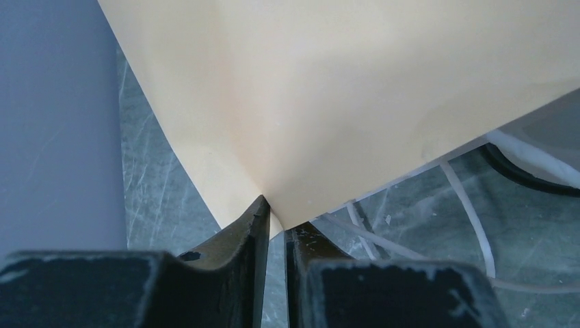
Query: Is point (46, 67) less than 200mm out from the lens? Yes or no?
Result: no
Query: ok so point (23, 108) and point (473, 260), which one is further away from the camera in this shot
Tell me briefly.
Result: Of the two, point (23, 108) and point (473, 260), the farther is point (23, 108).
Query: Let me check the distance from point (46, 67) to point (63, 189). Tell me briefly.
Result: The straight-line distance between point (46, 67) and point (63, 189) is 151mm.
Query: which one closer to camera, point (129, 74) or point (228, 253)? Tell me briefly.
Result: Of point (129, 74) and point (228, 253), the shallower in depth is point (228, 253).
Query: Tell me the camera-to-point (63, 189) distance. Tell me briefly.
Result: The camera is separated from point (63, 189) by 376mm.
